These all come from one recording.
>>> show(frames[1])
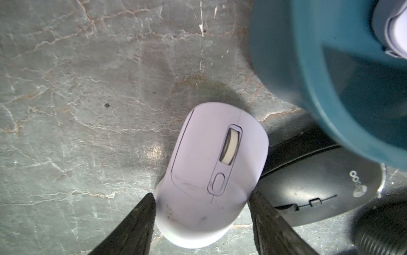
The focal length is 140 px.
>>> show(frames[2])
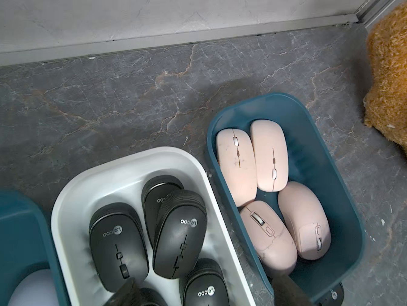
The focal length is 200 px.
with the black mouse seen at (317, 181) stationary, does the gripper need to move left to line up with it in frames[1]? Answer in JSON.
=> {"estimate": false}
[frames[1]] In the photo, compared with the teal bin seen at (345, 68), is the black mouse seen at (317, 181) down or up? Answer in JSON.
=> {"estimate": "down"}
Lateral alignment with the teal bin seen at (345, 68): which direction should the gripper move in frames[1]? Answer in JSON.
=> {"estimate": "right"}
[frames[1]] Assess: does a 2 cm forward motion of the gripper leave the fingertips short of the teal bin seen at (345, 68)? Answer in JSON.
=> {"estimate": true}
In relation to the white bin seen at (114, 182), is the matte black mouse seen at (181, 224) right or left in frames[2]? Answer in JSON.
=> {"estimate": "right"}
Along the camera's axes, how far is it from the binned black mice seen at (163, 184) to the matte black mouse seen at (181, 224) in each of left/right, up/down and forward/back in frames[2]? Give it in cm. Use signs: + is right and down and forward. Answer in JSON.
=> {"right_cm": 2.7, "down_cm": 3.9, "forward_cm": -3.2}
